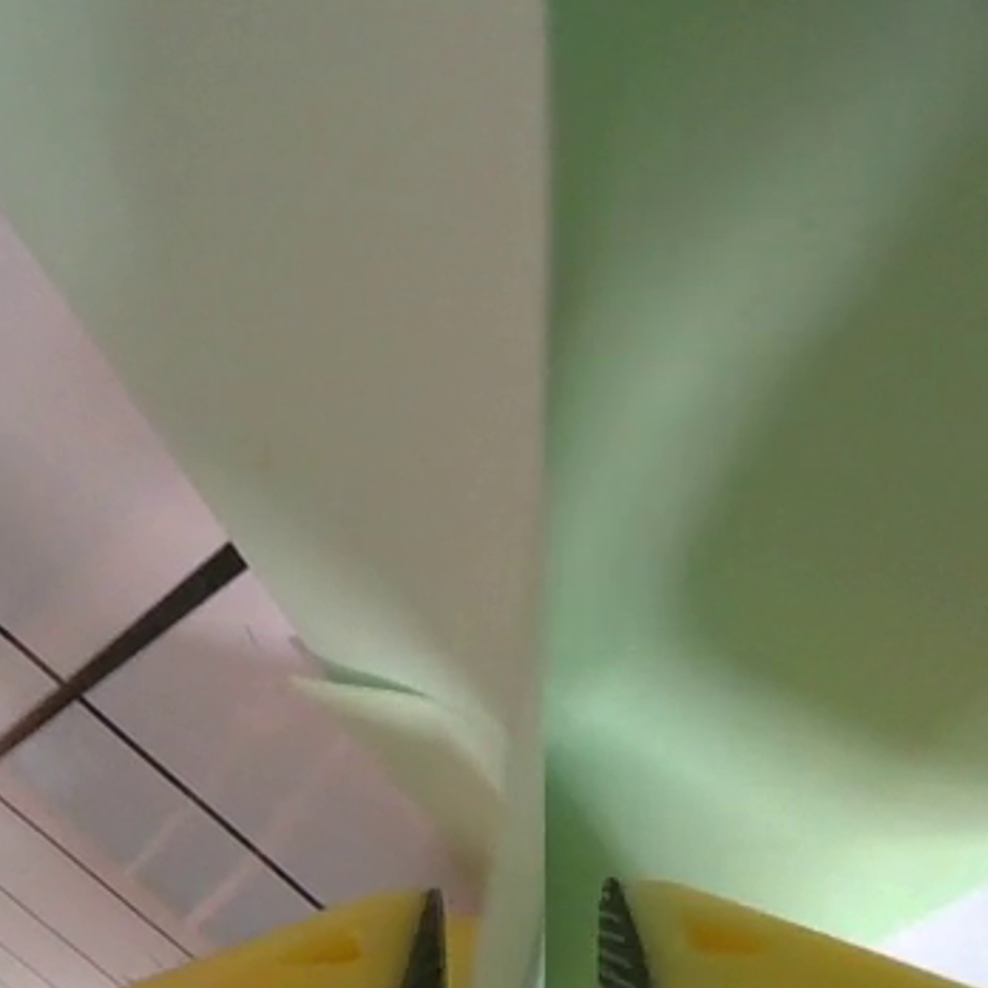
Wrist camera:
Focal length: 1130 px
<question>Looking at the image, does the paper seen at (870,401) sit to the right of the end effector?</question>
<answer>yes</answer>
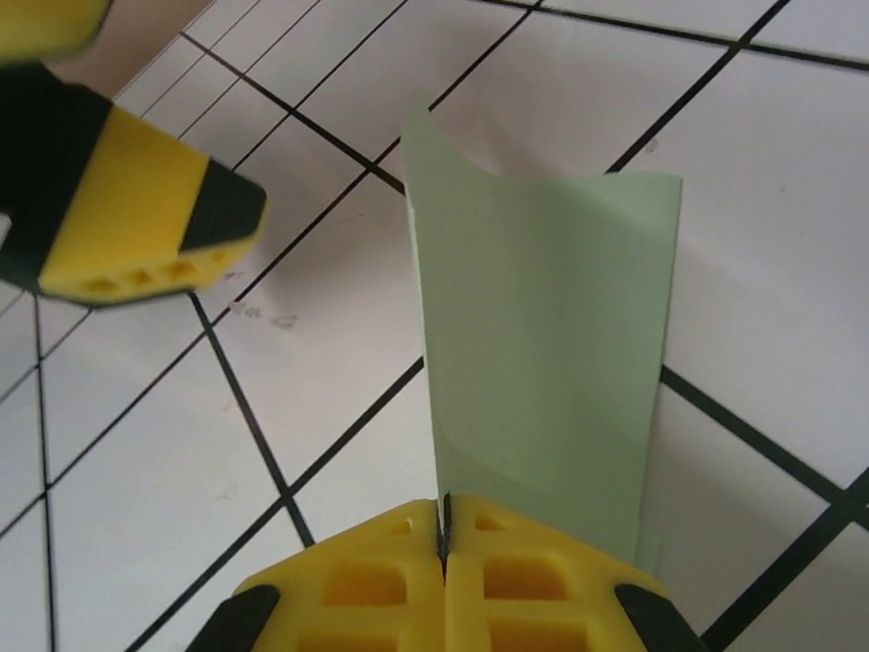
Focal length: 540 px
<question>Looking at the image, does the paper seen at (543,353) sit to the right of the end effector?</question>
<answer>yes</answer>
